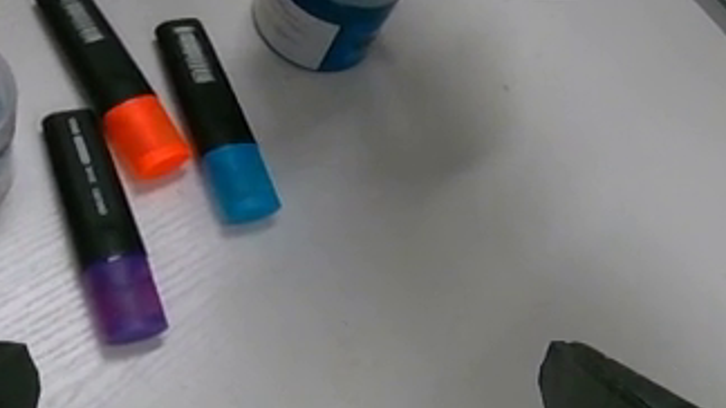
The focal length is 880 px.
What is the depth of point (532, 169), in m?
0.46
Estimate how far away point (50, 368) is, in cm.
34.0
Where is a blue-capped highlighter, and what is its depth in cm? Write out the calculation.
Position in the image: (220, 133)
Edge pixels: (189, 131), (241, 110)
Apparent span = √((241 - 189)² + (131 - 110)²) = 56 px
Real span ≈ 2.5 cm
Depth = focal length × real span / apparent span = 880 × 2.5 / 56 = 39.3 cm
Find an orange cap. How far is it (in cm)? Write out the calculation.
Position in the image: (142, 133)
Edge pixels: (123, 104), (168, 173)
Apparent span = √((168 - 123)² + (173 - 104)²) = 82 px
Real span ≈ 3.6 cm
Depth = focal length × real span / apparent span = 880 × 3.6 / 82 = 38.6 cm
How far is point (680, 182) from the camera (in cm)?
48.9
